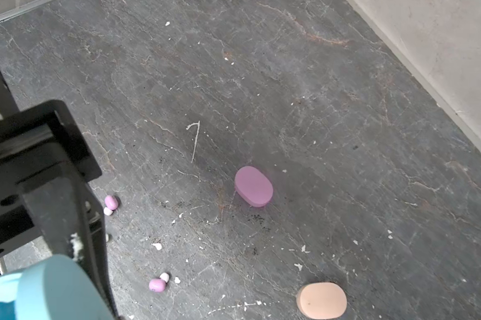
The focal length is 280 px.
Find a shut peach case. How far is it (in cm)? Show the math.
Position in the image: (320, 299)
Opposite edges: (296, 300), (347, 300)
Size in the image = 347 - 296 = 51 px
Real size ~ 6.4 cm
Depth = focal length * real size / size in the image = 280 * 6.4 / 51 = 35.1 cm
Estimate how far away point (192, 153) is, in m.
0.43
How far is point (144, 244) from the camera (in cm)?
38.9
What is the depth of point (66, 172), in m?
0.11
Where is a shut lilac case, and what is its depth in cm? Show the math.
Position in the image: (254, 186)
Opposite edges: (237, 171), (269, 202)
Size in the image = sqrt((269 - 237)**2 + (202 - 171)**2) = 45 px
Real size ~ 6.0 cm
Depth = focal length * real size / size in the image = 280 * 6.0 / 45 = 37.3 cm
